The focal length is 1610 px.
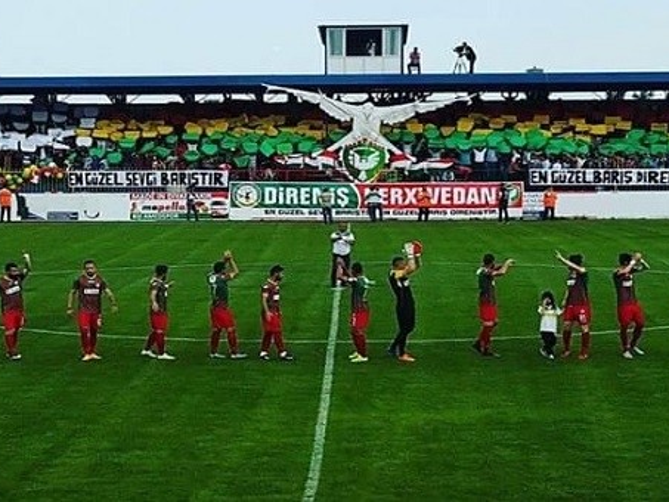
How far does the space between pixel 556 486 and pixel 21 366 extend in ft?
40.0

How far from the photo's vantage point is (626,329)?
92.8 ft

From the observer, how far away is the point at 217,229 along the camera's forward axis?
206ft

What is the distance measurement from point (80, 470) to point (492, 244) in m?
35.7

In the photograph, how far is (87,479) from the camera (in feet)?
61.9

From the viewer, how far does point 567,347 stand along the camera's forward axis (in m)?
28.1

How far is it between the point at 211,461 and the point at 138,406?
4075 millimetres

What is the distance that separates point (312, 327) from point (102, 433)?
1149 cm

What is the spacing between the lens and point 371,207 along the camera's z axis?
68.6 m

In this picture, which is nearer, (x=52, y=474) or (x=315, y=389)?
(x=52, y=474)

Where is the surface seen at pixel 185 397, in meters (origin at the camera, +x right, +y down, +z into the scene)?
(-2.24, 2.21, 24.29)

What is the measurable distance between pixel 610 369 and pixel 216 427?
7775 millimetres

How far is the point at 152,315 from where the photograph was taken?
2778 centimetres

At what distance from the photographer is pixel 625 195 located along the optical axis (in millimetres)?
69695

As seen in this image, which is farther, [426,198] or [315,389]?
[426,198]

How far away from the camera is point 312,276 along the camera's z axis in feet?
142

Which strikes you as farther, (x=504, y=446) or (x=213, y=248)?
(x=213, y=248)

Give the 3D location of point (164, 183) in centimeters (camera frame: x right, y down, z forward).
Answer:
(-781, -309, 7420)

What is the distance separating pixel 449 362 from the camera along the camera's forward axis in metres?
27.7

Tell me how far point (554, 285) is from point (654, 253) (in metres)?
10.3

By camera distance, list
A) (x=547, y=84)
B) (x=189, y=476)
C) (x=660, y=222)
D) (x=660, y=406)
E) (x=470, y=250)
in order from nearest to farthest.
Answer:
(x=189, y=476) → (x=660, y=406) → (x=470, y=250) → (x=660, y=222) → (x=547, y=84)

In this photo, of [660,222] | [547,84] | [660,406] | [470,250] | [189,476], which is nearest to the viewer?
[189,476]

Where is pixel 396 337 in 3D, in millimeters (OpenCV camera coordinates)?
(1138, 1585, 29569)
